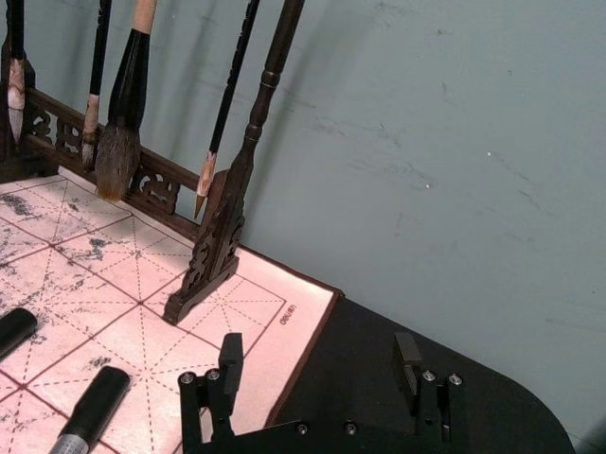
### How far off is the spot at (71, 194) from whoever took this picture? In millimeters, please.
403

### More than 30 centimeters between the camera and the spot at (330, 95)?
Yes

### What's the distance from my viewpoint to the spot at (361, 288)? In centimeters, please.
42.1

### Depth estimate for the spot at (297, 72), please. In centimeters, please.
36.7

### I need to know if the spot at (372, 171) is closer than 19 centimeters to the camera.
No

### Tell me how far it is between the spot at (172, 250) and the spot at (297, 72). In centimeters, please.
21.9

